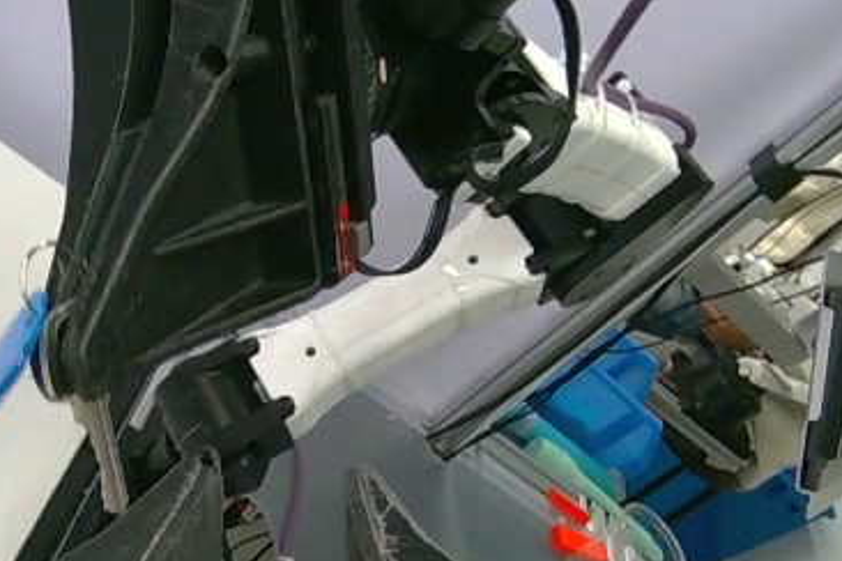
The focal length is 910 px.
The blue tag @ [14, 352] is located 6.9cm from the end effector's fingertips.
